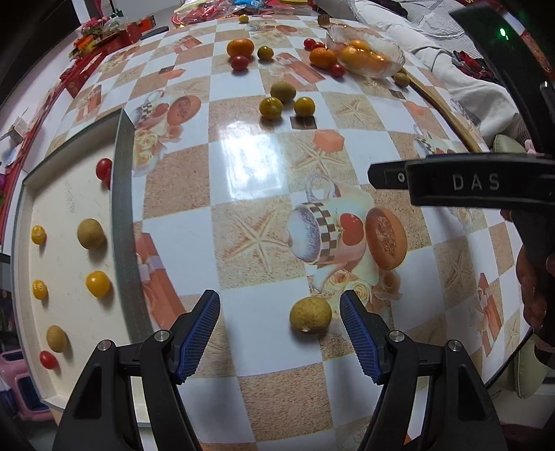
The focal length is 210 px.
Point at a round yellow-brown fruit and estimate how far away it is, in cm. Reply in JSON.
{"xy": [310, 314], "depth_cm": 12.5}
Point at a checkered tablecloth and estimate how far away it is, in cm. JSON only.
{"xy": [250, 162], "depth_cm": 17.6}
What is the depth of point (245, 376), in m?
0.131
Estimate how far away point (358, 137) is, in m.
0.192
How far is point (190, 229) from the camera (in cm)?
15.8
